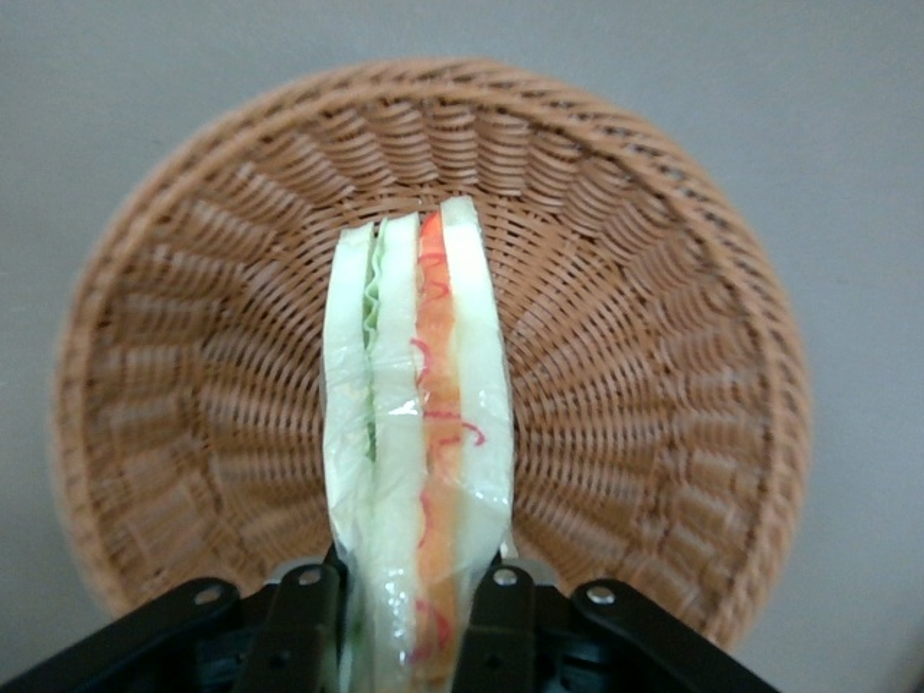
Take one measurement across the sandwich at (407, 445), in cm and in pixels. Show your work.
Actual size ≈ 5.0 cm
Endpoints: (322, 449), (513, 442)
Size in pixels = √((513 - 322)² + (449 - 442)²) = 191 px
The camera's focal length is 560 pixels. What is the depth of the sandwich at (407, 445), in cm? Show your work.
Depth = focal length × actual size / size in pixels = 560 × 5.0 / 191 = 14.7 cm
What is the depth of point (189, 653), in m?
0.10
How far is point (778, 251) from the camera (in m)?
0.26
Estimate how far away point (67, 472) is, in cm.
21.7
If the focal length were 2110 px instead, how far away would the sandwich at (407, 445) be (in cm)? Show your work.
Depth = focal length × actual size / size in pixels = 2110 × 5.0 / 191 = 55.2 cm
